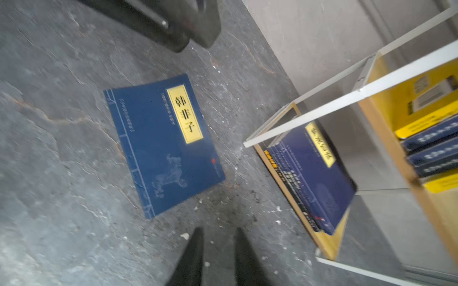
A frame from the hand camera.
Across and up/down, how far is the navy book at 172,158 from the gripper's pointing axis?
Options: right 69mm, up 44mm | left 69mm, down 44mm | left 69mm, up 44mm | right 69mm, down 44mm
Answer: left 69mm, down 44mm
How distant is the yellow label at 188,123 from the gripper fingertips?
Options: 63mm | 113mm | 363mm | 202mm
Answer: 202mm
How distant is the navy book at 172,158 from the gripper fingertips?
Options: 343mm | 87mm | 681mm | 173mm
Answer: 173mm
